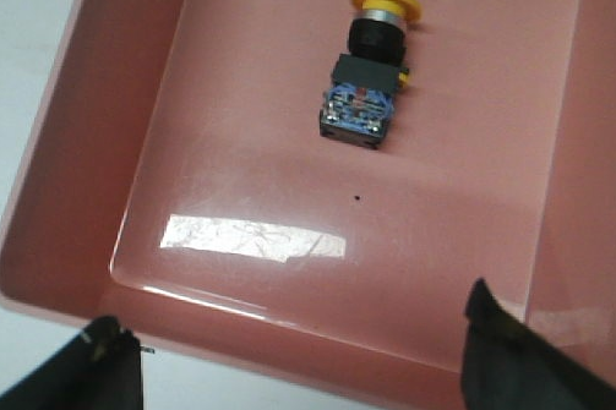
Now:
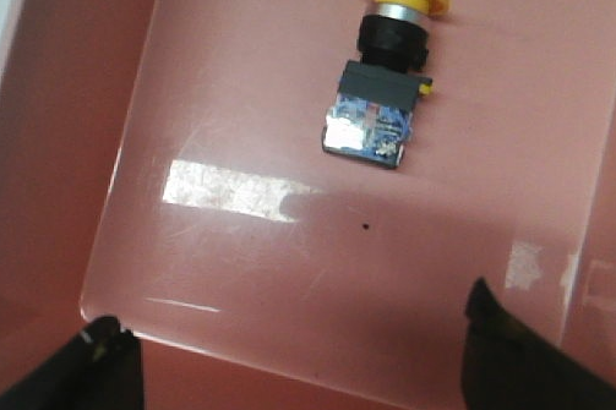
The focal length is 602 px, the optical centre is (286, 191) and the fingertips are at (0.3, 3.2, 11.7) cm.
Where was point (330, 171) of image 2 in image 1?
[325, 151]
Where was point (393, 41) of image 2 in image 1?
[377, 38]
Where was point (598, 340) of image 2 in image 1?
[557, 288]
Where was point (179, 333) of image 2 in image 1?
[194, 290]
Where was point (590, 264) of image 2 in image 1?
[550, 231]
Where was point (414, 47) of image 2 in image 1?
[394, 44]
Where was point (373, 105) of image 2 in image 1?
[361, 89]
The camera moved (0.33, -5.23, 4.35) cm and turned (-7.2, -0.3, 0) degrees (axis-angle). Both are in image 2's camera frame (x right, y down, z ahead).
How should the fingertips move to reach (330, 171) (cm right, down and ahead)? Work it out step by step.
Same point in image 1: (325, 151)
Lens distortion: small
Without the rotation = (325, 151) rotated by (7.2, 0.3, 0) degrees = (329, 74)
Parallax in y = 74 - 171 = -97 px
Pixels from centre = 74 - 191 = -117 px
Depth = (focal length * move down - pixels from centre * move ahead) / parallax = (602 * (-5.23) - (-117) * 4.35) / (-97) = (-3148.46 - (-508.95)) / (-97) = -2639.51 / (-97) = 27.2 cm
Right of the camera = (x - centre x) * depth / focal length = (330 - 286) * 27.2 / 602 = 2.0 cm
Down from the camera = (y - centre y) * depth / focal length = (171 - 191) * 27.2 / 602 = -0.9 cm
From the fingertips = (right, down, depth) - fingertips = (2.0, -0.9, 27.2) - (0.3, 3.2, 11.7) = (1.7, -4.1, 15.5) cm
Between the fingers? no
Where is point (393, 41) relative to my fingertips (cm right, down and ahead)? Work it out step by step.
Same point in image 1: (377, 38)
Lens distortion: small
Without the rotation = (377, 38) rotated by (7.2, 0.3, 0) degrees = (384, -46)
Parallax in y = -46 - 41 = -87 px
Pixels from centre = -46 - 191 = -237 px
Depth = (focal length * move down - pixels from centre * move ahead) / parallax = (602 * (-5.23) - (-237) * 4.35) / (-87) = (-3148.46 - (-1030.95)) / (-87) = -2117.51 / (-87) = 24.3 cm
Right of the camera = (x - centre x) * depth / focal length = (393 - 286) * 24.3 / 602 = 4.3 cm
Down from the camera = (y - centre y) * depth / focal length = (41 - 191) * 24.3 / 602 = -6.1 cm
From the fingertips = (right, down, depth) - fingertips = (4.3, -6.1, 24.3) - (0.3, 3.2, 11.7) = (4.0, -9.3, 12.6) cm
Between the fingers? no
